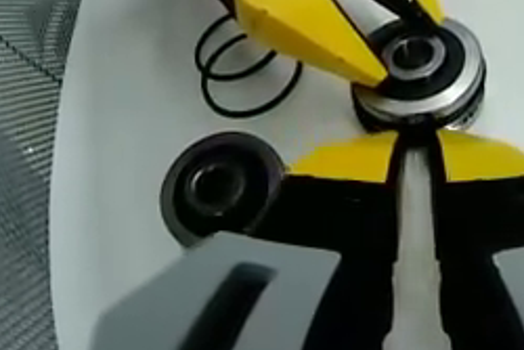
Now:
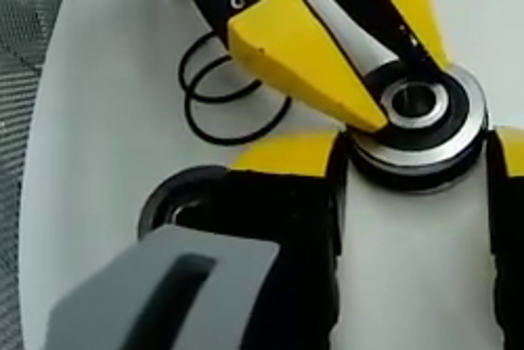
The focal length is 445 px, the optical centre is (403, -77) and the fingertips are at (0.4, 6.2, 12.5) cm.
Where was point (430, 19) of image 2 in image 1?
out of view
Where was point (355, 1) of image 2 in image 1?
out of view
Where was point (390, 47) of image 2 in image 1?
[388, 6]
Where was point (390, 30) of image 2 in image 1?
out of view
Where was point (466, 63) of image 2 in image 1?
[460, 17]
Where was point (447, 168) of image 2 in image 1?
[445, 115]
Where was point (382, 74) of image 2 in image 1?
[383, 33]
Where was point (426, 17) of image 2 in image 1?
out of view
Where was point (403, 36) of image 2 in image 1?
out of view
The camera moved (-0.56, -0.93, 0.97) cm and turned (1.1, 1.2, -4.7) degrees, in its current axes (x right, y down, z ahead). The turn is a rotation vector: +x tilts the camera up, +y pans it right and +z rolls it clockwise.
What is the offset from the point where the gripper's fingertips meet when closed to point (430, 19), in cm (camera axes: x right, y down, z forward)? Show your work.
Same point in image 1: out of view, so can't triangulate
Depth by eye ≈ 13.5 cm
Right of the camera = (x - centre x) * depth / focal length = (430 - 403) * 13.5 / 445 = 0.8 cm
Down from the camera = (y - centre y) * depth / focal length = (19 - (-77)) * 13.5 / 445 = 2.9 cm
Offset = (right, down, depth) - fingertips = (0.8, 2.9, 13.5) - (0.4, 6.2, 12.5) = (0.4, -3.3, 1.0) cm
Is that point where the fingertips would close? no
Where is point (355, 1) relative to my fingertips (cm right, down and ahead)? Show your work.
Same point in image 1: out of view, so can't triangulate
Depth by eye ≈ 13.9 cm
Right of the camera = (x - centre x) * depth / focal length = (355 - 403) * 13.9 / 445 = -1.5 cm
Down from the camera = (y - centre y) * depth / focal length = (1 - (-77)) * 13.9 / 445 = 2.4 cm
Offset = (right, down, depth) - fingertips = (-1.5, 2.4, 13.9) - (0.4, 6.2, 12.5) = (-1.9, -3.8, 1.4) cm
Is that point where the fingertips would close? no
